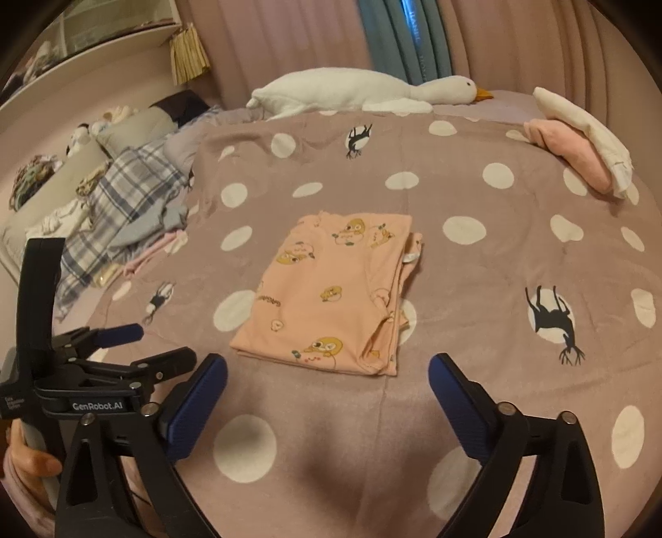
**Question:** What depth does the camera see pixel column 427, row 130 at?
[1] 47.0 centimeters
[2] 23.6 centimeters
[3] 93.3 centimeters
**Answer:** [1]

**Question:** Judging by depth only, is pixel column 339, row 474 nearer to the viewer than pixel column 164, row 216?
[1] No
[2] Yes
**Answer:** [2]

**Question:** Hey, which is nearer the camera, pixel column 201, row 236 or pixel column 401, row 364?
[1] pixel column 401, row 364
[2] pixel column 201, row 236
**Answer:** [1]

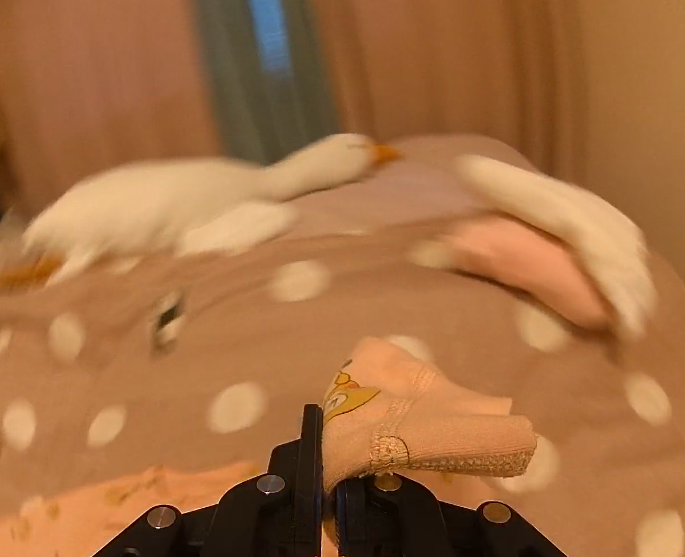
**Question:** What depth does the camera see pixel column 561, row 294 at?
[1] 8.2 centimeters
[2] 3.9 centimeters
[3] 17.2 centimeters
[4] 36.3 centimeters
**Answer:** [4]

**Question:** Judging by depth only, is pixel column 412, row 95 nearer to the viewer than pixel column 341, row 178?
[1] Yes
[2] No
**Answer:** [2]

**Question:** Hey, which is nearer the camera, pixel column 284, row 141 or pixel column 177, row 540?
[1] pixel column 284, row 141
[2] pixel column 177, row 540
**Answer:** [2]

